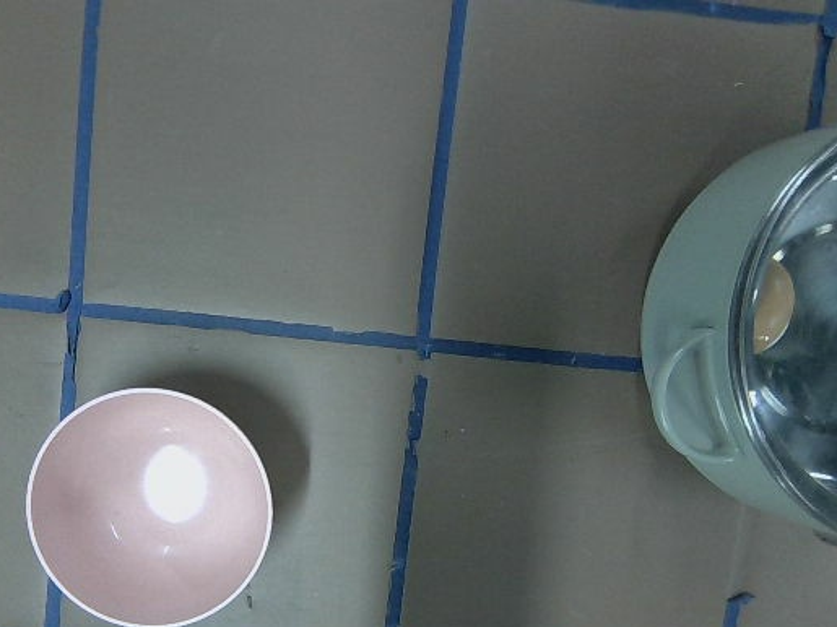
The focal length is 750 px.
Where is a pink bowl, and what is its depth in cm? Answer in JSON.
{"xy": [147, 488], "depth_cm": 51.7}
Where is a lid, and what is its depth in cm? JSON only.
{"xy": [797, 307], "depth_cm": 47.0}
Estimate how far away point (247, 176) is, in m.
0.505
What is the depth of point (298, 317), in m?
0.514
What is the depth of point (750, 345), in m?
0.386
